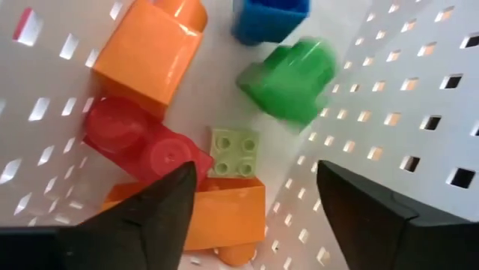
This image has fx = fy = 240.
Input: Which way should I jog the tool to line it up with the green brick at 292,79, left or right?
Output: Right!
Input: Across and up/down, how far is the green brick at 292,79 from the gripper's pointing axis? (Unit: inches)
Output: 0.7 in right and 1.5 in up.
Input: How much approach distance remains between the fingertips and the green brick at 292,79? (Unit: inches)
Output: Approx. 1.4 in.
